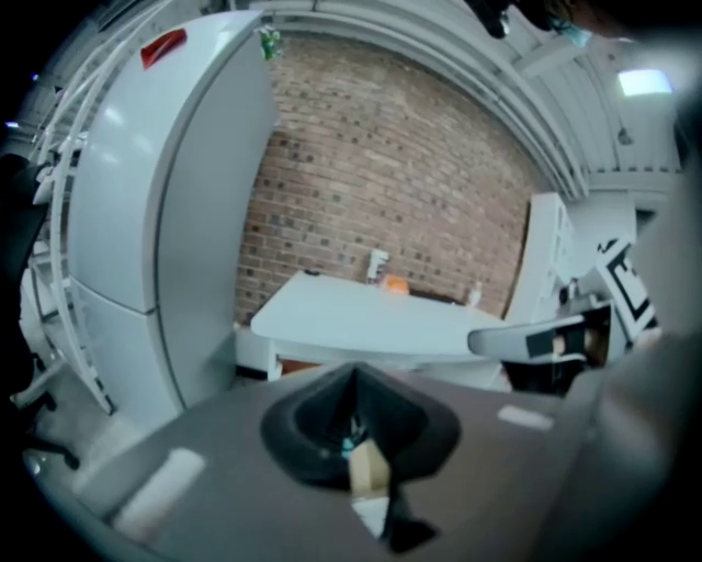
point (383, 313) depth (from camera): 19 in.
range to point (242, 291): 31 in.
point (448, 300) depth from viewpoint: 37 in.
